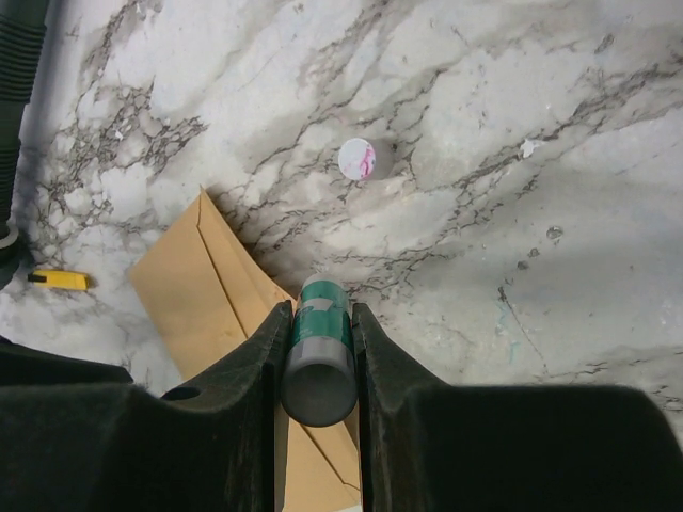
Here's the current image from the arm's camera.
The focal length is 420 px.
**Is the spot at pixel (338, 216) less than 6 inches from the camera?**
no

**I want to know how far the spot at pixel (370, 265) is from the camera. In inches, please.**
8.8 inches

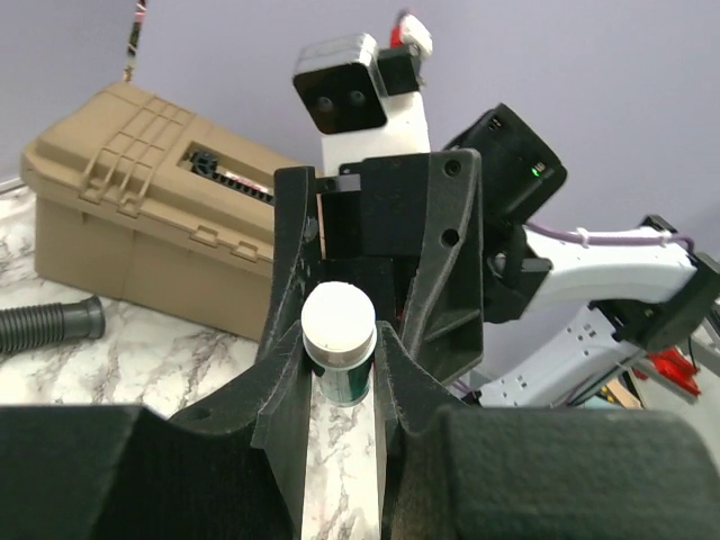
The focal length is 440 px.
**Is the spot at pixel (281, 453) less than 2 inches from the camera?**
no

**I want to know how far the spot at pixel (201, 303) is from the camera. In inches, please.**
23.8 inches

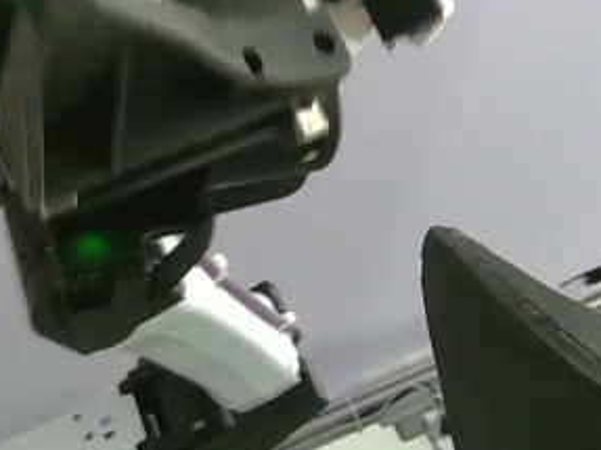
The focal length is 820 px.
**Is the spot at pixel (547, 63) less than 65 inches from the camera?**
yes

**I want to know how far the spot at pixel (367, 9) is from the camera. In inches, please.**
10.5 inches

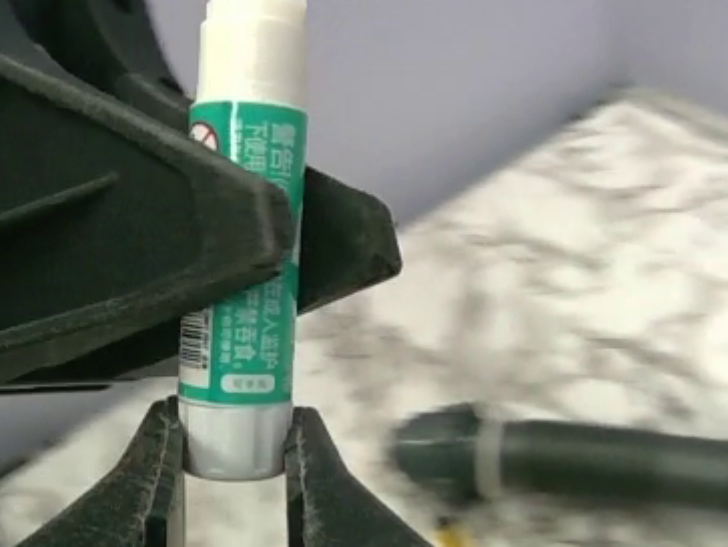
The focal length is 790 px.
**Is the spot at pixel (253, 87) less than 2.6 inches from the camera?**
no

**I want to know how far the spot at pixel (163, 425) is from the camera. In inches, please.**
4.9 inches

